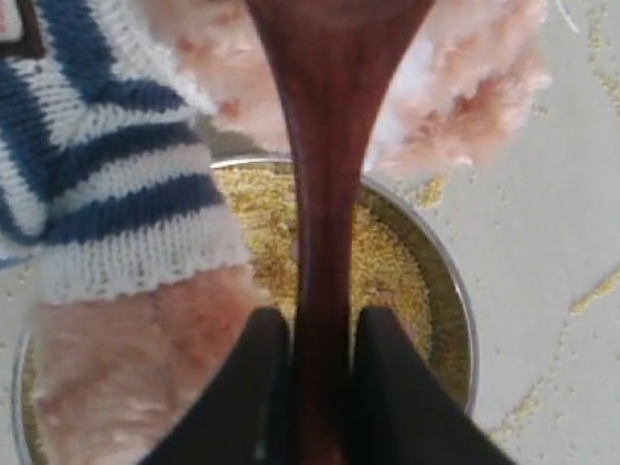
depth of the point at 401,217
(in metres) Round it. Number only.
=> 0.24
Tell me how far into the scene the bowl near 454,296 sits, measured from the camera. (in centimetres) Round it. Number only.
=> 24
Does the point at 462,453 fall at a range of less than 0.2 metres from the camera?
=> Yes
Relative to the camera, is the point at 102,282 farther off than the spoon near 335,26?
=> Yes
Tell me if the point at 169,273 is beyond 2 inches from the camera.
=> Yes
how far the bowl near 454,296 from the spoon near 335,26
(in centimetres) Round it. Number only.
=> 15
